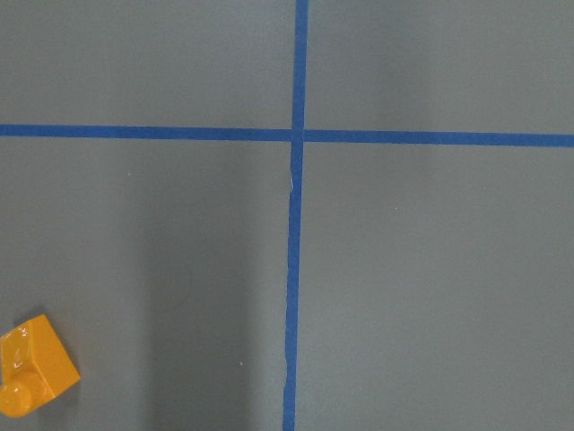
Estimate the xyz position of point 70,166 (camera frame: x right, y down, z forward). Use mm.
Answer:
(-182, -40, 346)

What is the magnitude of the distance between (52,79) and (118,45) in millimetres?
63

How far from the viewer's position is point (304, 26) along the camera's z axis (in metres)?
0.337

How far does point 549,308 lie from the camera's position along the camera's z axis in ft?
1.097

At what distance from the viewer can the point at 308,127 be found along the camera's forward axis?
0.339 metres

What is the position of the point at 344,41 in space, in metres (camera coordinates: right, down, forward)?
(0.046, -0.140, 0.336)

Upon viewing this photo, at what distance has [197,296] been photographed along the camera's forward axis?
1.130ft

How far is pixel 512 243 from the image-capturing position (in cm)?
33.4

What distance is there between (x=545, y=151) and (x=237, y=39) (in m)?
0.265

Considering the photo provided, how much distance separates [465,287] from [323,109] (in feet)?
0.608

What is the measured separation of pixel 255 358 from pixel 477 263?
19.8cm

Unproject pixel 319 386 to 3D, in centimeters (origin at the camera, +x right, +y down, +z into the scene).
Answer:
(2.6, 14.2, 34.3)

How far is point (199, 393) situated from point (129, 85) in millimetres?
262

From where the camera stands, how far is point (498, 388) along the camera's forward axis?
0.337m

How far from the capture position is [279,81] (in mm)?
339

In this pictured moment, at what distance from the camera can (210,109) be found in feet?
1.119

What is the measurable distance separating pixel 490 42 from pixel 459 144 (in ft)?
0.277

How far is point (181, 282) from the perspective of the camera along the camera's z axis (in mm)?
345
